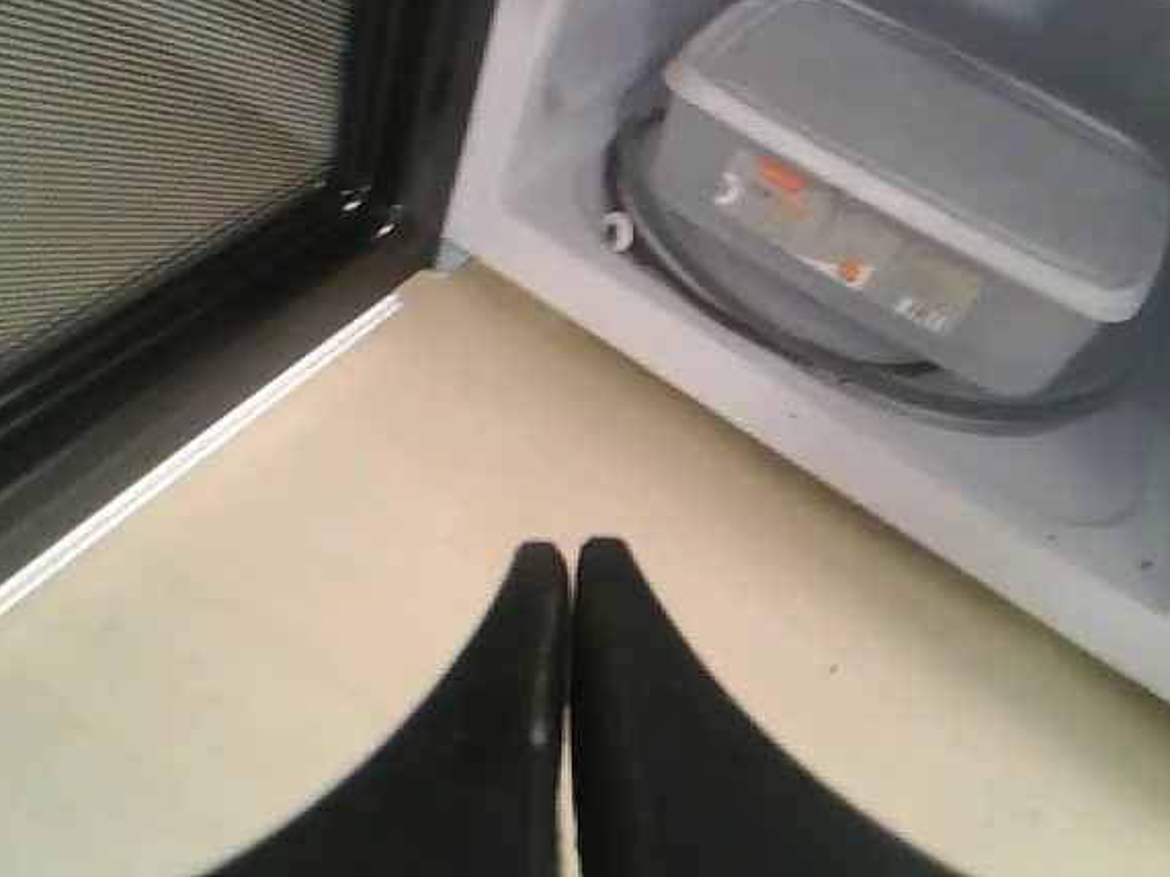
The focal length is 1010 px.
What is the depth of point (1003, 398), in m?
0.39
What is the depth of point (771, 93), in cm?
38.0
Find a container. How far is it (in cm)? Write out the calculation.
Position in the image: (955, 210)
Endpoints: (674, 61), (1137, 306)
Apparent size = √((1137 − 674)² + (306 − 61)²) = 524 px
Real size ≈ 18.1 cm
Depth = focal length × real size ÷ apparent size = 1010 × 18.1 ÷ 524 = 34.9 cm
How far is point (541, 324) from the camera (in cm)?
43.2
